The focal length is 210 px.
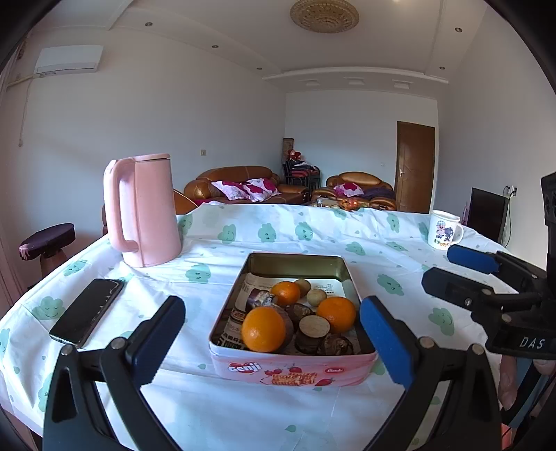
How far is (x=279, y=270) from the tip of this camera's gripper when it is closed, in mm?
218

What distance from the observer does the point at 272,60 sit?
2.786m

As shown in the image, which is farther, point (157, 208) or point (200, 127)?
point (200, 127)

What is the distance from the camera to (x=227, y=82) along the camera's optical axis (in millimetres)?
2795

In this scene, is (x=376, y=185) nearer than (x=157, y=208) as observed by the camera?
No

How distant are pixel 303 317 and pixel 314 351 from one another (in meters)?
0.046

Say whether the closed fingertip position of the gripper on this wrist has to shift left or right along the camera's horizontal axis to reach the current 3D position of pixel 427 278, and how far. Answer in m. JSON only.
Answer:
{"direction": "right", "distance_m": 0.104}

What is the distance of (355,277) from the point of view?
1.131ft

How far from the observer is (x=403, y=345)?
63mm

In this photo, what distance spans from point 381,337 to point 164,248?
40.4cm

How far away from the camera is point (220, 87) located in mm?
2713

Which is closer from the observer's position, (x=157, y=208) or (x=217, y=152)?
(x=157, y=208)

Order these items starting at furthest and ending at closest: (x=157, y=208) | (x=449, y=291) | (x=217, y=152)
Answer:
(x=217, y=152) → (x=157, y=208) → (x=449, y=291)

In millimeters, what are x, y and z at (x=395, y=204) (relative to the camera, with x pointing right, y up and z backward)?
(2104, 556, -3156)

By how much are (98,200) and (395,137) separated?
5.029 meters

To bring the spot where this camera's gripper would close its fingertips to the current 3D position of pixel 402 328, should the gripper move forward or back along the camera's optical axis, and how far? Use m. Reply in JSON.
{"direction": "back", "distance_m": 0.058}

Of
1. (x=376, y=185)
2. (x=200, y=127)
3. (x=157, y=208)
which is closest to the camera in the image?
(x=157, y=208)

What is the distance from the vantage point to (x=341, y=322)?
0.208m

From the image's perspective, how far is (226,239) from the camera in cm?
49.9

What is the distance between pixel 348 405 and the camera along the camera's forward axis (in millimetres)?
134

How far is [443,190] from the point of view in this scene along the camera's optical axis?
3.009 m

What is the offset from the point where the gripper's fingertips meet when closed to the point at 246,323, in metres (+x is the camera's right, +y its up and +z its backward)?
(-0.020, -0.033, -0.026)

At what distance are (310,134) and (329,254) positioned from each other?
4.647 metres

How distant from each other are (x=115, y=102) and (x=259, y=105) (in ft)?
9.367

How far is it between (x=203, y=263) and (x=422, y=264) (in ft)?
1.442

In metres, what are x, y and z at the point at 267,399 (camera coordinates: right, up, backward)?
(-0.004, -0.141, -0.145)

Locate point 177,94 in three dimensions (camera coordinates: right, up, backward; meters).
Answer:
(-1.257, 1.900, -2.135)
